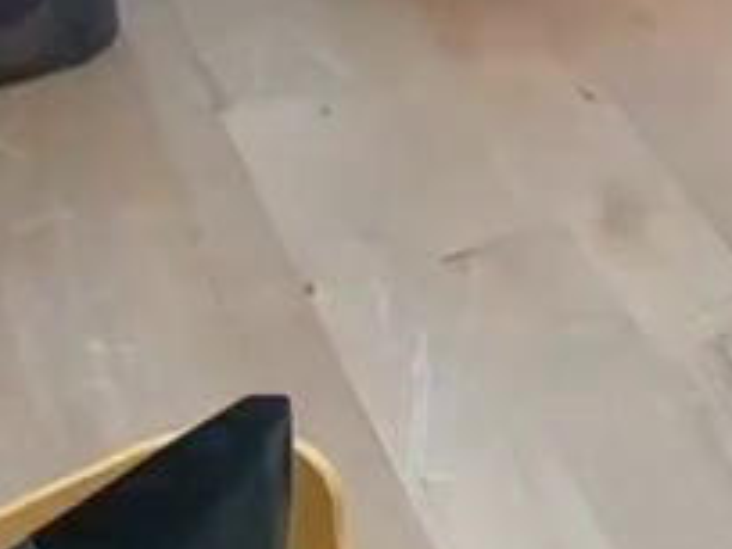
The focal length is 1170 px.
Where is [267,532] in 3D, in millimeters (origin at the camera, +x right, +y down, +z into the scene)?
(-8, 21, 95)

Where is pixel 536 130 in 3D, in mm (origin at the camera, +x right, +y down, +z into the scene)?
(65, -54, 434)

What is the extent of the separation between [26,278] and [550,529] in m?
0.192

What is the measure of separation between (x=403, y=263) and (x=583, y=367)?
0.071 m

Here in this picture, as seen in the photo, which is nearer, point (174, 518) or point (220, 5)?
point (174, 518)

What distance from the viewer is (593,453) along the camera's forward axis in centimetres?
35.1

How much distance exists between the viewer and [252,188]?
421 mm

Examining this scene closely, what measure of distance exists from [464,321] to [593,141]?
97 mm

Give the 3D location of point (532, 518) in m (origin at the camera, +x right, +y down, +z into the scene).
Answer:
(0.049, 0.071, 0.339)

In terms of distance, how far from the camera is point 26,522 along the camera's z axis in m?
0.261

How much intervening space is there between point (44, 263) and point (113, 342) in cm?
4.3

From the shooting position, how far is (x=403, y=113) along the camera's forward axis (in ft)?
1.453

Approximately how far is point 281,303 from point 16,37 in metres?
0.152

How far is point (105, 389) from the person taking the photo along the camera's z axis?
14.58 inches

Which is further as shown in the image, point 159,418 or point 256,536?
point 159,418

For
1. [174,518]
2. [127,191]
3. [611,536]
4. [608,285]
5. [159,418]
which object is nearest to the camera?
[174,518]

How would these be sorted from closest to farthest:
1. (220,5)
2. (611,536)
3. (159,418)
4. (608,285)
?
(611,536)
(159,418)
(608,285)
(220,5)

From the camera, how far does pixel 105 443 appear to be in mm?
359

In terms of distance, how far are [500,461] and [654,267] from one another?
0.306ft

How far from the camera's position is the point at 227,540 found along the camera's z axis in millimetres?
84

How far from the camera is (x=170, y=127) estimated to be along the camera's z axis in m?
0.441

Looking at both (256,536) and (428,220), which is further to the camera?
(428,220)

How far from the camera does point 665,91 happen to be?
0.446 meters
